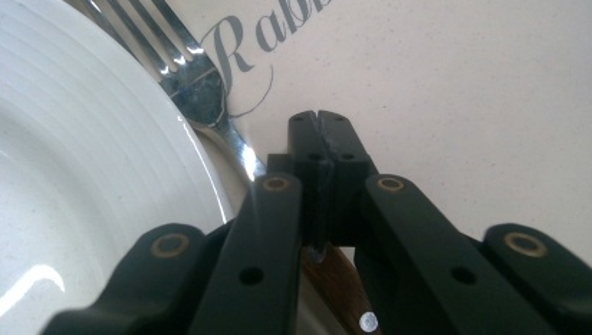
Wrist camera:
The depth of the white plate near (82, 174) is 8 cm.
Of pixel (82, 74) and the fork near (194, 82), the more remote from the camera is the fork near (194, 82).
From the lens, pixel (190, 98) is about 11 cm away.
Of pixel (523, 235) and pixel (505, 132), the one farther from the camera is pixel (505, 132).
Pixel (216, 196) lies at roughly 7 cm from the camera.
